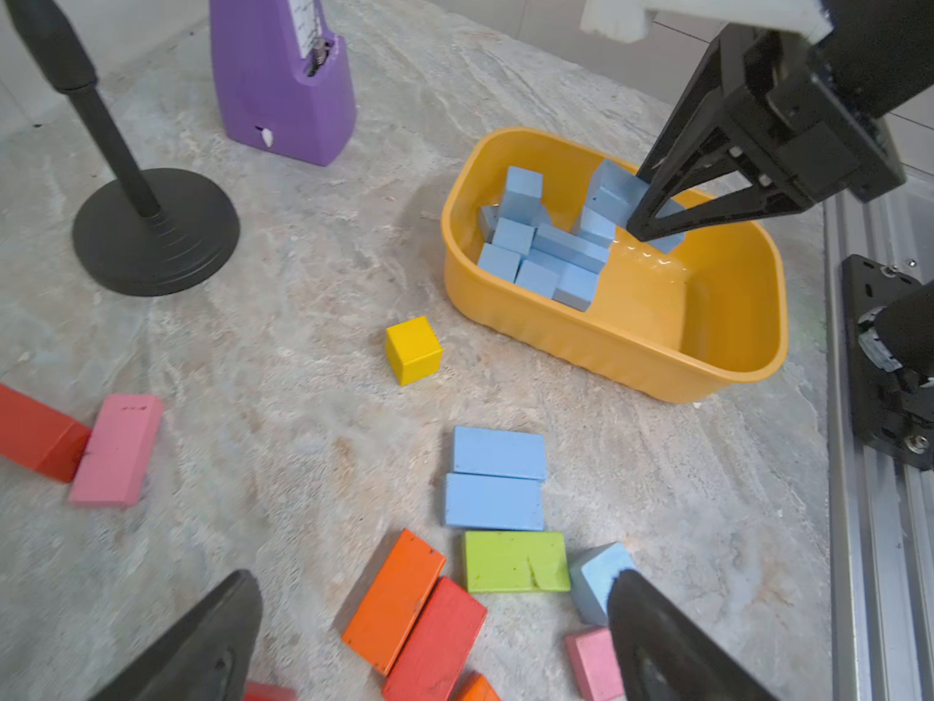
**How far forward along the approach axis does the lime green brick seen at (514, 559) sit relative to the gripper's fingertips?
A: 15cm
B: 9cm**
B

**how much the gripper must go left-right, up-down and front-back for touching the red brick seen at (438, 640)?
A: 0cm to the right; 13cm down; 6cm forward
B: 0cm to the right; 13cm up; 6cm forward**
A

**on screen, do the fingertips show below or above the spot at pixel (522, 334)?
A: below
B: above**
A

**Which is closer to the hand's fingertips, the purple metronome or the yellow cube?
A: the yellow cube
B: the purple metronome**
A

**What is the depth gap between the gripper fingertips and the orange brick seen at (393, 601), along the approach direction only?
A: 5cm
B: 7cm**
B

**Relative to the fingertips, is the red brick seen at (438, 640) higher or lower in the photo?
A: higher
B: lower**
B

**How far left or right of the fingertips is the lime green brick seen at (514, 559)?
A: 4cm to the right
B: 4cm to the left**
A

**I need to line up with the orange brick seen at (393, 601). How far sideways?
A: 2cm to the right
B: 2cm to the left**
B

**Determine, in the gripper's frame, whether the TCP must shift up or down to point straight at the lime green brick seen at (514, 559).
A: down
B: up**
A

